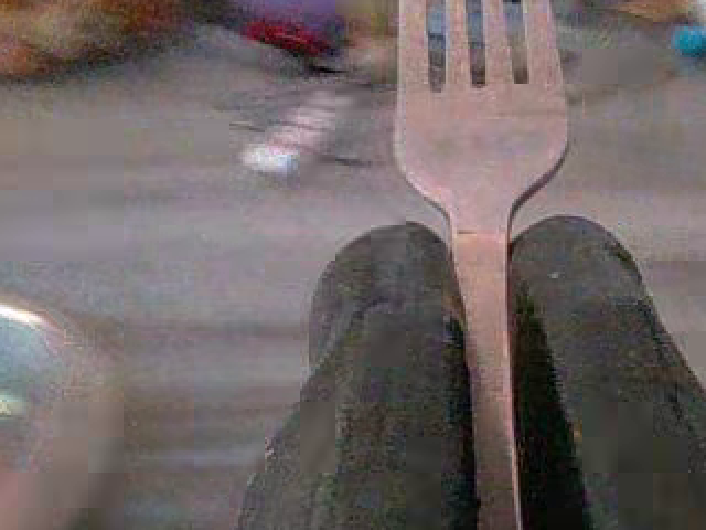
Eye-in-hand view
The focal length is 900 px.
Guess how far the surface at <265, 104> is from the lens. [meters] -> 0.439
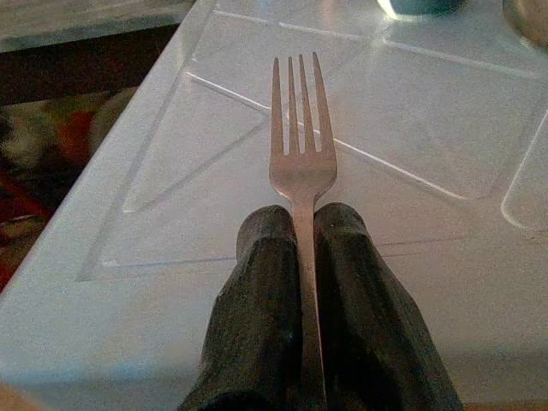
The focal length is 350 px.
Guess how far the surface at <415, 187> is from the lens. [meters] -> 0.126
